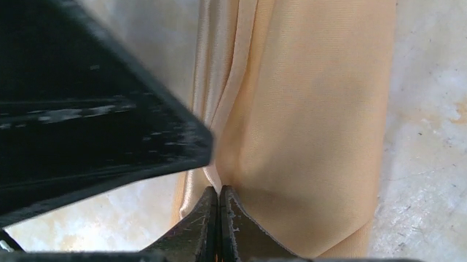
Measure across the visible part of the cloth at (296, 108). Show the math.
Physical size ≈ 8.5 cm
Edges: (192, 98), (384, 118)
Size in the image = √((384 − 192)² + (118 − 98)²) = 193 px
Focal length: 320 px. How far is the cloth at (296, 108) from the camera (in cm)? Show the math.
Distance from the camera = focal length × physical size / size in the image = 320 × 8.5 / 193 = 14.1 cm
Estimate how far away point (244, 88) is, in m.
0.148
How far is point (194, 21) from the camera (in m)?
0.156
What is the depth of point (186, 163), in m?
0.105
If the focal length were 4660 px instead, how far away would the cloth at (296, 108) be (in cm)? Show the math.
Distance from the camera = focal length × physical size / size in the image = 4660 × 8.5 / 193 = 205.2 cm
